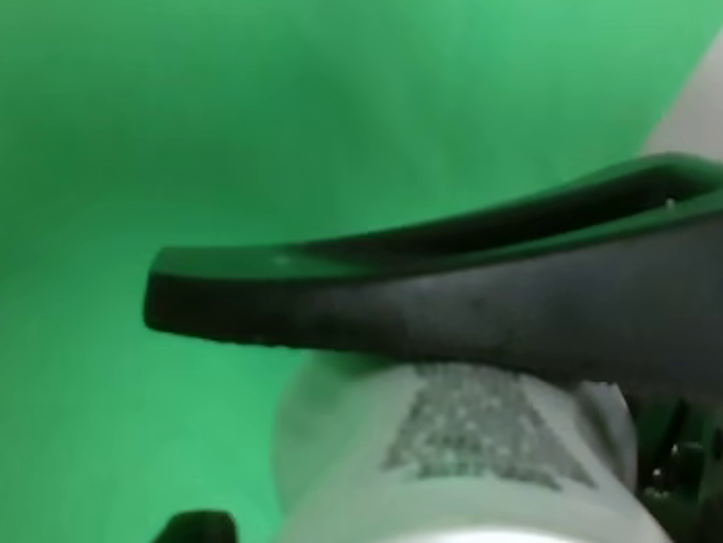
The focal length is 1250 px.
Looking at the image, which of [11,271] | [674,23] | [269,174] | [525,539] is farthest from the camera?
[674,23]

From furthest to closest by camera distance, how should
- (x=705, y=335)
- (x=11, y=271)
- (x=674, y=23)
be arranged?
(x=674, y=23), (x=11, y=271), (x=705, y=335)

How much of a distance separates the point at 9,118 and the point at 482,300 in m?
0.222

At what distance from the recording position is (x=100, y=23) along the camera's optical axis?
33.4cm

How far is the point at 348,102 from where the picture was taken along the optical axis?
402mm

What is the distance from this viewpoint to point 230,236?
14.55 inches

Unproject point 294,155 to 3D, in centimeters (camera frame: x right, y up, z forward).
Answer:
(-2.1, 3.6, 38.7)

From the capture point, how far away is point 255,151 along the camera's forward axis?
37.5 centimetres

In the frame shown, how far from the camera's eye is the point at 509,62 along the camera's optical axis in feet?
1.517

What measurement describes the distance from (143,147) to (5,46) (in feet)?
0.153

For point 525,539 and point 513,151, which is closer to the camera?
point 525,539

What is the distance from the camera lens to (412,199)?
16.89 inches

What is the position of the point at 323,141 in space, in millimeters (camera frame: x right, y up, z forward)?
(-12, 41, 395)

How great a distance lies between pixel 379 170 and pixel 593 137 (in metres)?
0.133

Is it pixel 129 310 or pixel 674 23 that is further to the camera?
pixel 674 23

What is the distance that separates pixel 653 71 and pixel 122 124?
0.914 ft

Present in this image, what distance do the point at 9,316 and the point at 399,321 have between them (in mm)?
218

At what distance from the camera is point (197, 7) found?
356 millimetres

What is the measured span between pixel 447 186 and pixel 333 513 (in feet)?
1.148

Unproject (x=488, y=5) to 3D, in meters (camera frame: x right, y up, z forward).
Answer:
(0.046, 0.096, 0.450)

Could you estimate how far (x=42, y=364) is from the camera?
1.081 ft

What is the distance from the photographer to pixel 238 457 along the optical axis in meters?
0.380

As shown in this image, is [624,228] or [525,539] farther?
[624,228]
